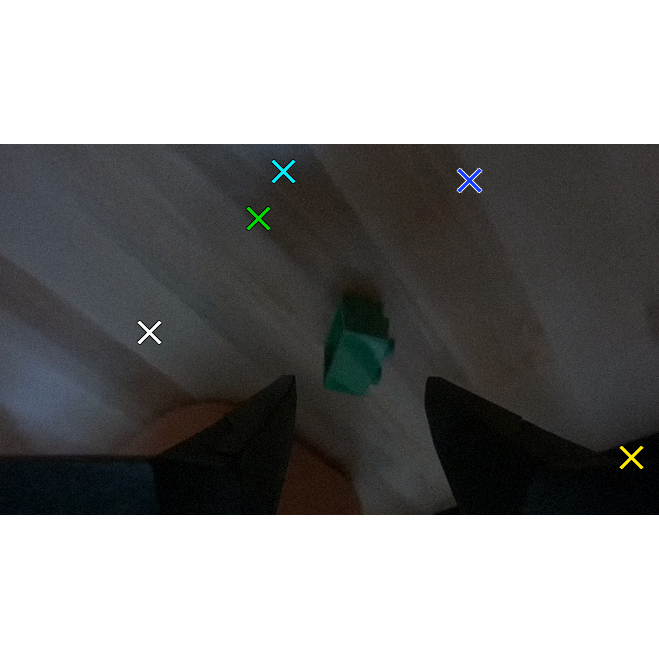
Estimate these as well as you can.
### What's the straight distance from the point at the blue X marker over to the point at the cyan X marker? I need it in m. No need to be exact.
~0.08 m

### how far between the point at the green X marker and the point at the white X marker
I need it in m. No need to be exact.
Around 0.08 m.

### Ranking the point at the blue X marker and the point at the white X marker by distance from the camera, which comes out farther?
My answer is the point at the white X marker.

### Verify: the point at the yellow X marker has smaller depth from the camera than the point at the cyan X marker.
nope

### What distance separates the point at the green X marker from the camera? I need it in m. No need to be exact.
Estimated at 0.14 m.

